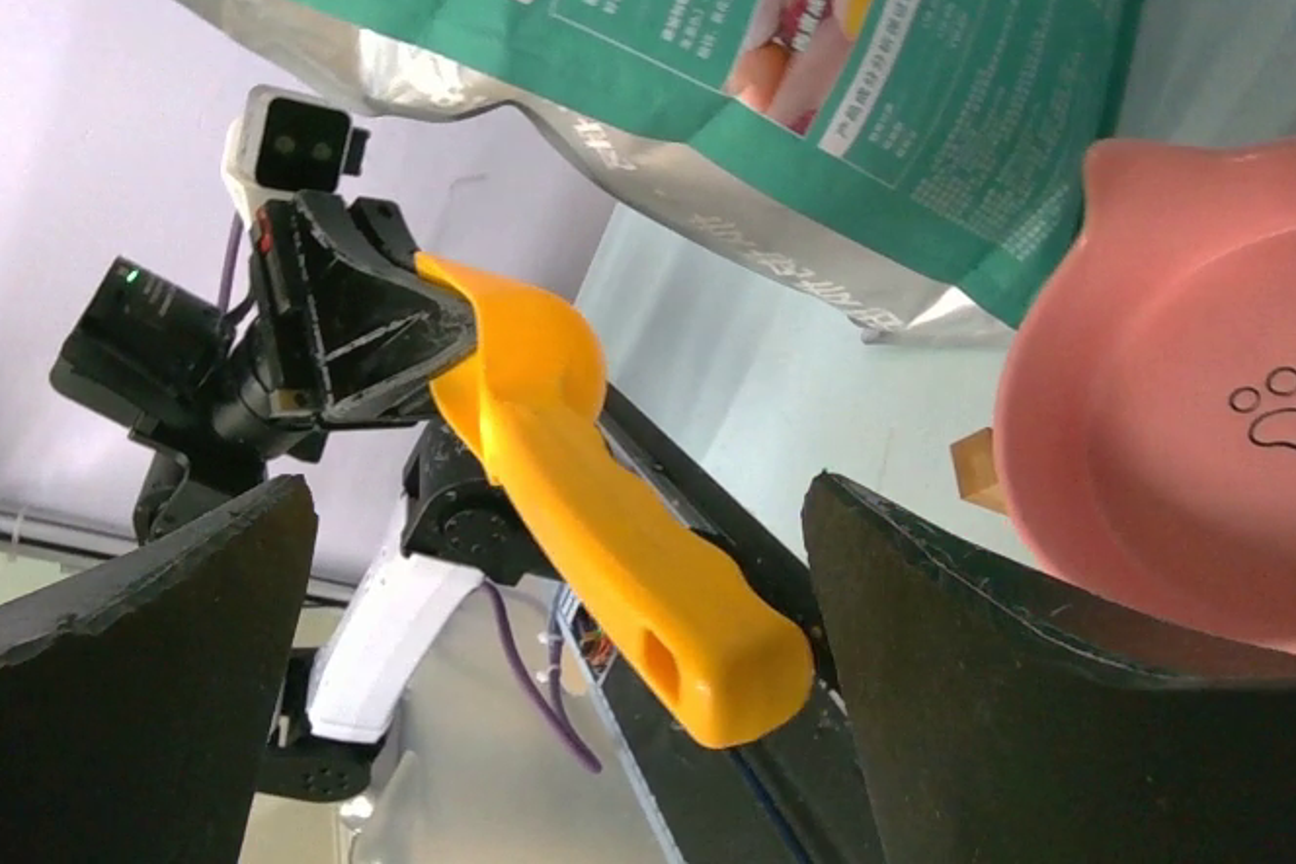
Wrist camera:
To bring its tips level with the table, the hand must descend 20.4 cm.
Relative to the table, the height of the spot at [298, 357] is 23.6 cm.
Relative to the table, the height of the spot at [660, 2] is 19.3 cm.
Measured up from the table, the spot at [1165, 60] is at 0.0 cm.
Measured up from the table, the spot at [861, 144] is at 11.7 cm.
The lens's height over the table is 26.5 cm.
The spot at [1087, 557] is 4.3 cm above the table.
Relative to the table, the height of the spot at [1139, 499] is 2.7 cm.
